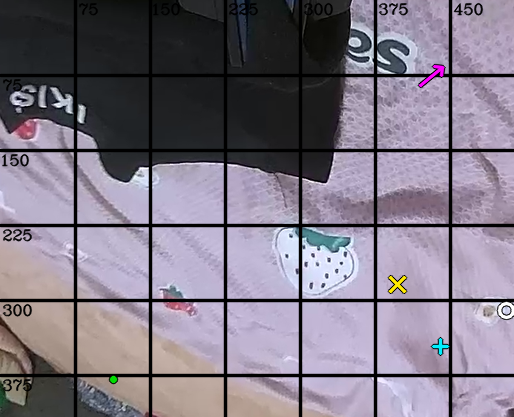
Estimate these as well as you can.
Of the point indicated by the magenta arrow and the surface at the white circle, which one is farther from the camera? The surface at the white circle
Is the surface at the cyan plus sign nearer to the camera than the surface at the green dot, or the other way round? The surface at the cyan plus sign
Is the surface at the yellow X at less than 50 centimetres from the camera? Yes
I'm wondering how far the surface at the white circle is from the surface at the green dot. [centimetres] 120.2 centimetres
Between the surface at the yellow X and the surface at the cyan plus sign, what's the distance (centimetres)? 10.3 centimetres
